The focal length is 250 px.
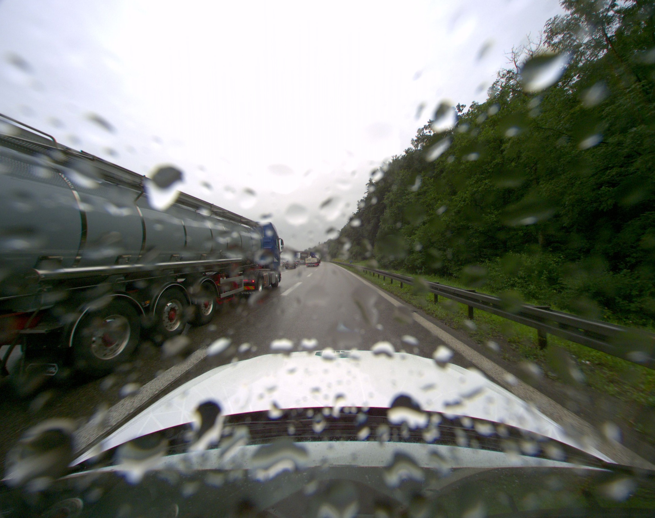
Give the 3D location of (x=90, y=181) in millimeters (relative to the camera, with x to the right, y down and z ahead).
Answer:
(-3525, -1092, 3576)

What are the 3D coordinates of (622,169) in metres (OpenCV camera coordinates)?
(8.01, -2.39, 6.78)

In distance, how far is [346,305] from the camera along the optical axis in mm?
8064

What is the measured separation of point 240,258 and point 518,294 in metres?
10.9

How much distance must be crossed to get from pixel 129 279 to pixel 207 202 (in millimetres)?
2769

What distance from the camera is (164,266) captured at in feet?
15.7

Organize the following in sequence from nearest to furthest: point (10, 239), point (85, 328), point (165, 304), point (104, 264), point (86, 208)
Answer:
point (10, 239) < point (85, 328) < point (86, 208) < point (104, 264) < point (165, 304)

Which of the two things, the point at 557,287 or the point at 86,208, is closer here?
the point at 86,208

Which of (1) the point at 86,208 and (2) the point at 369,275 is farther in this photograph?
(2) the point at 369,275

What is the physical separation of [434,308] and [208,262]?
6073 millimetres

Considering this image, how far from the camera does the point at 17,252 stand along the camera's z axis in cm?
266

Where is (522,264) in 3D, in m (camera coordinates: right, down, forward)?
(8.21, 0.31, 10.53)

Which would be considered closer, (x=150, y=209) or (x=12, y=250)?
(x=12, y=250)

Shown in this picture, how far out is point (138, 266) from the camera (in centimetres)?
433

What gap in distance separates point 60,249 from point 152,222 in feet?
5.30

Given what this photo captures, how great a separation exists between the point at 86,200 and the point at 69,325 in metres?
1.69

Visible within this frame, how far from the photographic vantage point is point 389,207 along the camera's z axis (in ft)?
107

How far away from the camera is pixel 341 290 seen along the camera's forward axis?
39.5 feet

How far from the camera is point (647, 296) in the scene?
7.04m

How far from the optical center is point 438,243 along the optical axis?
811 inches

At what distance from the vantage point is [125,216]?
402 centimetres

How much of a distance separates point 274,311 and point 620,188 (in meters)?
11.8

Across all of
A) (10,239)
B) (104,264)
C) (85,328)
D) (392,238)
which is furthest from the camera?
(392,238)
